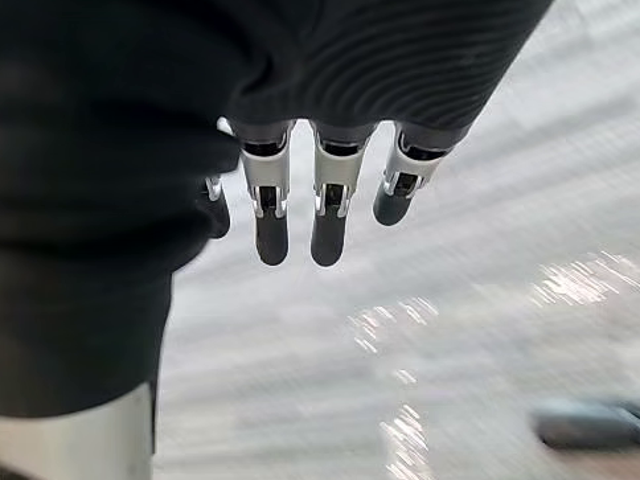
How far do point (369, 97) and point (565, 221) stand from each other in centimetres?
57.8

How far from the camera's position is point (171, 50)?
0.044 metres

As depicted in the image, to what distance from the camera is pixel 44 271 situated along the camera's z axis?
0.044 m

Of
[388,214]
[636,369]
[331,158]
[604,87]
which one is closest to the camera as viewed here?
[331,158]

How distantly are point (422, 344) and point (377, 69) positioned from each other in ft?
1.873

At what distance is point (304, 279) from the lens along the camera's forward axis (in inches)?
27.90

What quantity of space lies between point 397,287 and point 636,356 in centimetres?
30.2

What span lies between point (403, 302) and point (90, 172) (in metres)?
0.602

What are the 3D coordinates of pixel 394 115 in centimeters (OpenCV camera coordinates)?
(1.4, -2.3, 7.7)

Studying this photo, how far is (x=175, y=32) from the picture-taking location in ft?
0.143

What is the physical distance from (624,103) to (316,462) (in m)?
0.674

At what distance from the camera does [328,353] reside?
65.2 cm

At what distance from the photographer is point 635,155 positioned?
0.543 metres

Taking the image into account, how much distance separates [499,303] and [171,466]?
2.257 ft

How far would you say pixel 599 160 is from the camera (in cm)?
55.7

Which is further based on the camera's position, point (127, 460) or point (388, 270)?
point (388, 270)

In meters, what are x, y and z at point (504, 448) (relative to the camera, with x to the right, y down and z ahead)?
(0.240, 0.272, 0.510)

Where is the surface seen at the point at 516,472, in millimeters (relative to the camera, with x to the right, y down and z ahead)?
(251, 297, 498)

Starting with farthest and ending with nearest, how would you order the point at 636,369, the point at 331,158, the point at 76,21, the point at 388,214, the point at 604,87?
1. the point at 604,87
2. the point at 636,369
3. the point at 388,214
4. the point at 331,158
5. the point at 76,21

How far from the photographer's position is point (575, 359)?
50.8 cm

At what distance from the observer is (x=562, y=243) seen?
548 mm

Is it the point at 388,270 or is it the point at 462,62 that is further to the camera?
the point at 388,270

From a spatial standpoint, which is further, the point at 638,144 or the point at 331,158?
the point at 638,144
